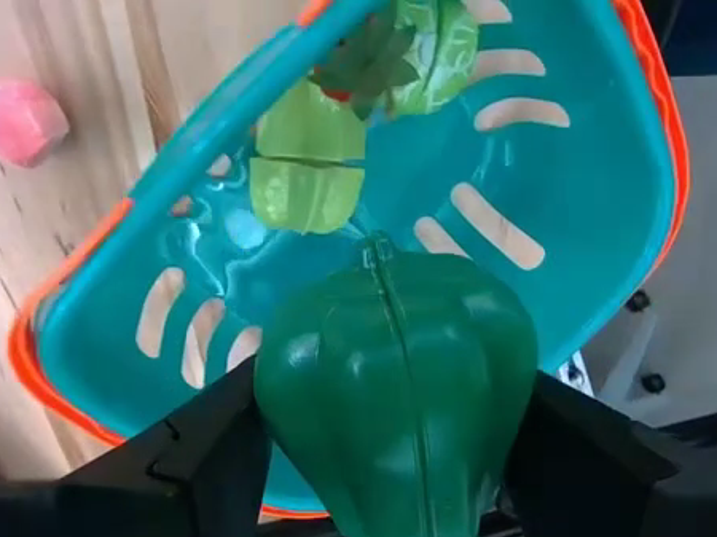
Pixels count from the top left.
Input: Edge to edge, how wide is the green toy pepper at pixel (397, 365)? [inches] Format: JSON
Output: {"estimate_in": 1.7}
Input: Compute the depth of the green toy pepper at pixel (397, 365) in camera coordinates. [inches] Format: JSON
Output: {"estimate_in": 2.8}
